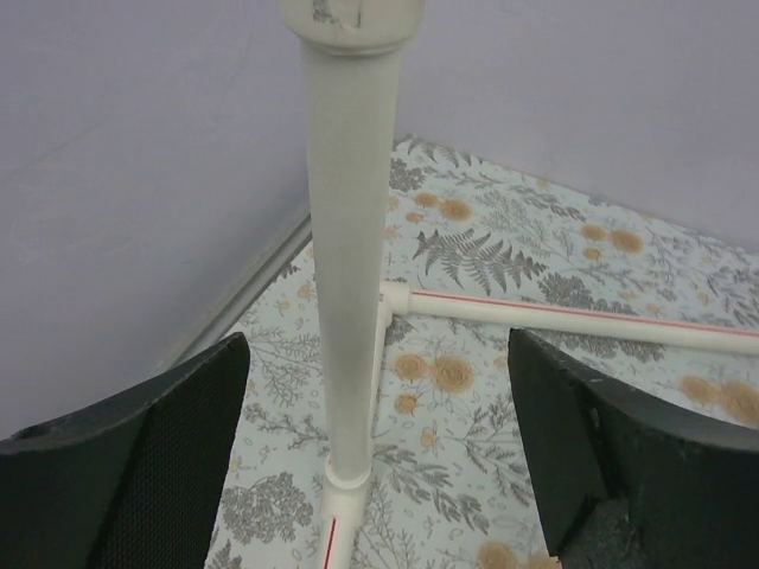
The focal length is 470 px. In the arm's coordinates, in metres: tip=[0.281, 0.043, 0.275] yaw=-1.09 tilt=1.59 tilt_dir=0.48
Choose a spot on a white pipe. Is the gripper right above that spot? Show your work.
White pipe: pixel (520, 314)
Going straight down, the gripper lands at: (360, 545)
Error right in the image ≈ 0.152 m
Error up in the image ≈ 0.202 m
Image right, in the arm's axes = (cos(yaw), sin(yaw)) = (cos(-1.09), sin(-1.09)) = (0.462, -0.887)
Image up, in the arm's axes = (-sin(yaw), cos(yaw)) = (0.887, 0.462)
Move = error right × image right + error up × image up = 0.152 × (0.462, -0.887) + 0.202 × (0.887, 0.462) = (0.249, -0.041) m
New position = tip + move = (0.281, 0.043) + (0.249, -0.041) = (0.530, 0.002) m
Distance to move = √(0.249² + (-0.041)²) = 0.252 m
Lined up (within 0.02 m)? 0.252 ≥ 0.02, so no
